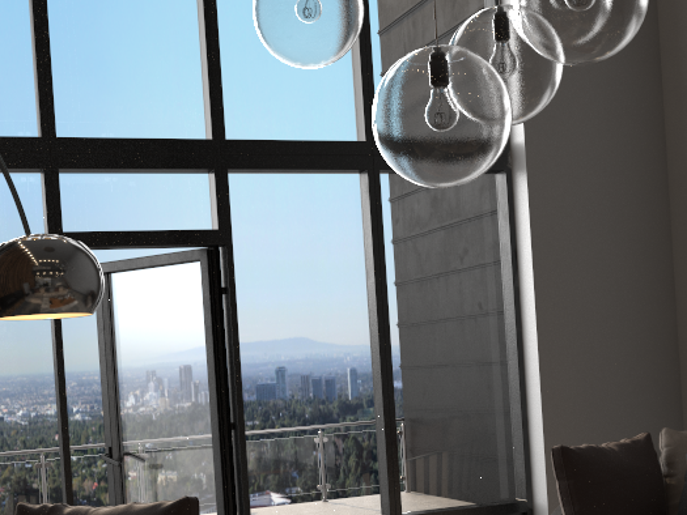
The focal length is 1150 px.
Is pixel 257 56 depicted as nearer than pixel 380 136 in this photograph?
No

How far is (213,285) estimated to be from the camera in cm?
602

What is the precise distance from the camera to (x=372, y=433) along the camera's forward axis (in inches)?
246

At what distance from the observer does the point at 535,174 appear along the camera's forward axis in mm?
6493

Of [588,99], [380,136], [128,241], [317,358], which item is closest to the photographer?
[380,136]

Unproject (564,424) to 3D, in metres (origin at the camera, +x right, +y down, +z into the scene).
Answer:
(1.25, 0.94, 6.39)

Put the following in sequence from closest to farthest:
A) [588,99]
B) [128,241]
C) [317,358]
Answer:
1. [128,241]
2. [317,358]
3. [588,99]

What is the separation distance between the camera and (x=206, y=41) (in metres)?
6.05

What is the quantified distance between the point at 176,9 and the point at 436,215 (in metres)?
1.79

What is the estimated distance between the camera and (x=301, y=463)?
20.0 feet

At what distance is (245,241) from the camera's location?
241 inches

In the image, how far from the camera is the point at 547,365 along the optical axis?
6390 millimetres

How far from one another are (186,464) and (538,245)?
2298mm

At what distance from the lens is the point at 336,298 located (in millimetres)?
6266

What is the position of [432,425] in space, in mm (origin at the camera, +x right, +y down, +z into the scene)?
(502, 948, 6391)

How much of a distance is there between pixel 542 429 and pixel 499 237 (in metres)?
1.15

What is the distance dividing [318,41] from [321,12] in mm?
60

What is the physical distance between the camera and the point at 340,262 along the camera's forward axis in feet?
20.7

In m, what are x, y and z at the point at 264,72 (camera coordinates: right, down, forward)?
(-0.42, -0.98, 6.26)

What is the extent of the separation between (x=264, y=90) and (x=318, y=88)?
31 centimetres

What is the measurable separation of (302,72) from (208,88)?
583 millimetres

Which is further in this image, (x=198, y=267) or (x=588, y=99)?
(x=588, y=99)
